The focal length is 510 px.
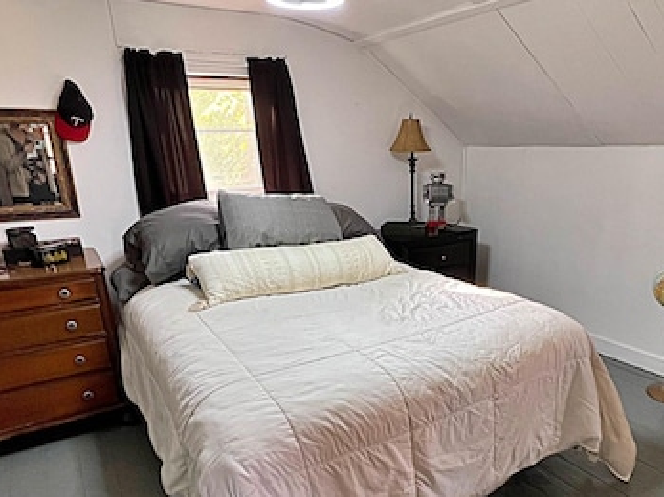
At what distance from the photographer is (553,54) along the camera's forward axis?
2616 mm

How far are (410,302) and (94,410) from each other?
5.32ft

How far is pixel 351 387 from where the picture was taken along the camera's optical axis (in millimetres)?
1452

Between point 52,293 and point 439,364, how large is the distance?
5.82 ft

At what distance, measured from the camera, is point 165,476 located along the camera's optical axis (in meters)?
1.65

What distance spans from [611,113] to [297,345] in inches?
86.3

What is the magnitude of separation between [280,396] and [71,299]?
1453 millimetres

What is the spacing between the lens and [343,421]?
4.45 feet

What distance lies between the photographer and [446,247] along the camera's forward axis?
11.4ft

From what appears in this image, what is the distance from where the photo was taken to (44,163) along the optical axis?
9.24 feet

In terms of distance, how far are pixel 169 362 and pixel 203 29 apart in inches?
82.3

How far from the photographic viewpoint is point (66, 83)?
283cm

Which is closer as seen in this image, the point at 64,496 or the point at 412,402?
the point at 412,402

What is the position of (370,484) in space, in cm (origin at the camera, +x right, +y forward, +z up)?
(11, 139, -69)

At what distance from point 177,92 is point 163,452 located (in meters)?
2.00

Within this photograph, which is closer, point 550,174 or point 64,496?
point 64,496

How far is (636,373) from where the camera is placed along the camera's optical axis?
2890 mm

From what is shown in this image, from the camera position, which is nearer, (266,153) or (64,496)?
(64,496)

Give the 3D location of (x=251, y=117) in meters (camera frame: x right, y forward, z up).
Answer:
(-0.46, 3.32, 0.76)

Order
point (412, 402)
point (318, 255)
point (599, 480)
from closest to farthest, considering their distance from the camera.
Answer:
point (412, 402), point (599, 480), point (318, 255)

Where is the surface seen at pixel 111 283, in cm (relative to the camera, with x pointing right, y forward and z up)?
(-112, 278, -21)

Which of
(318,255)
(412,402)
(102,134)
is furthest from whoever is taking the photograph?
(102,134)

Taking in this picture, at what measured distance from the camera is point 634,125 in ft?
9.03
